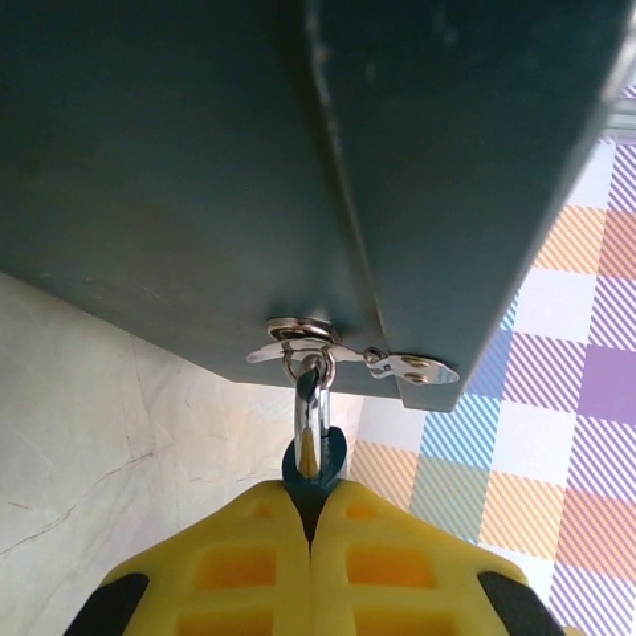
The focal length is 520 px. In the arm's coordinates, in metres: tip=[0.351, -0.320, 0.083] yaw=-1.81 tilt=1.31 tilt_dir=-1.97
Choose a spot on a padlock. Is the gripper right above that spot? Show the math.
Padlock: pixel (314, 471)
Going straight down, the gripper lands at: (16, 448)
Error right in the image ~ 0.002 m
Error up in the image ~ 0.011 m (as if seen from straight overhead; perspective puts the point's pixel below the landing spot)
Image right, in the arm's axes = (cos(yaw), sin(yaw)) = (cos(-1.81), sin(-1.81)) = (-0.237, -0.972)
Image up, in the arm's axes = (-sin(yaw), cos(yaw)) = (0.972, -0.237)
Move = error right * image right + error up * image up = 0.002 * (-0.237, -0.972) + 0.011 * (0.972, -0.237) = (0.010, -0.005) m
Target = tip + move = (0.351, -0.320) + (0.010, -0.005) = (0.361, -0.325) m
Length of the move = sqrt(0.010**2 + (-0.005)**2) = 0.011 m
Lined up (within 0.02 m)? 0.011 < 0.02, so yes
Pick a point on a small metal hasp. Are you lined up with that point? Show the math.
Small metal hasp: pixel (347, 358)
Going straight down, the gripper lands at: (16, 448)
Error right in the image ~ 0.027 m
Error up in the image ~ 0.017 m
Image right, in the arm's axes = (cos(yaw), sin(yaw)) = (cos(-1.81), sin(-1.81)) = (-0.237, -0.972)
Image up, in the arm's axes = (-sin(yaw), cos(yaw)) = (0.972, -0.237)
Move = error right * image right + error up * image up = 0.027 * (-0.237, -0.972) + 0.017 * (0.972, -0.237) = (0.010, -0.030) m
Target = tip + move = (0.351, -0.320) + (0.010, -0.030) = (0.361, -0.350) m
Length of the move = sqrt(0.010**2 + (-0.030)**2) = 0.032 m
Lined up (within 0.02 m)? 0.032 >= 0.02, so no
